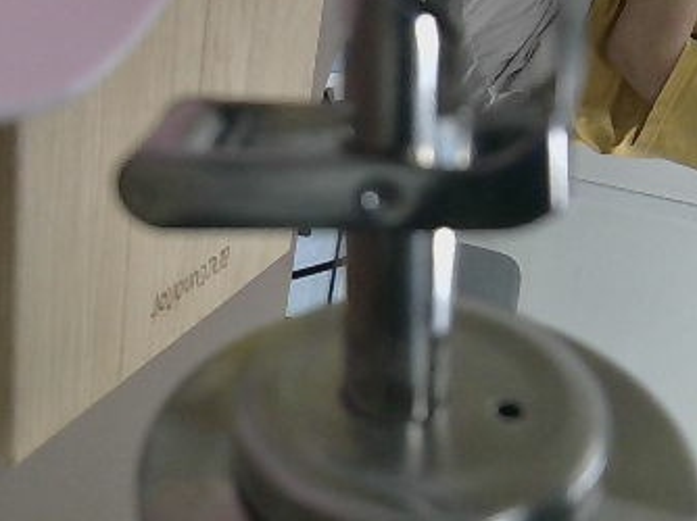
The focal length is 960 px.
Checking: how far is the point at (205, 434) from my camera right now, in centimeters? It's 16.9 centimeters away.
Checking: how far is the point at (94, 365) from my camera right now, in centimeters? It's 32.7 centimeters away.
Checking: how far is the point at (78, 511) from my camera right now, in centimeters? It's 38.1 centimeters away.
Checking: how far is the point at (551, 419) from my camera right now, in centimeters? It's 15.4 centimeters away.
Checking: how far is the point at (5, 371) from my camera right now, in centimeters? It's 28.1 centimeters away.
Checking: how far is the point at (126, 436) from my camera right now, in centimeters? It's 40.8 centimeters away.
